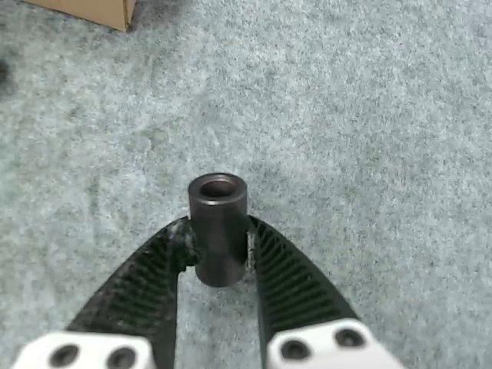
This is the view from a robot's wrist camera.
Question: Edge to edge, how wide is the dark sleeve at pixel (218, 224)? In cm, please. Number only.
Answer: 1.9

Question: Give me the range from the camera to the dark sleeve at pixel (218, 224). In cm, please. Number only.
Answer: 11.4

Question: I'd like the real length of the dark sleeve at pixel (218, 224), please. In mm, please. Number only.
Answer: 42

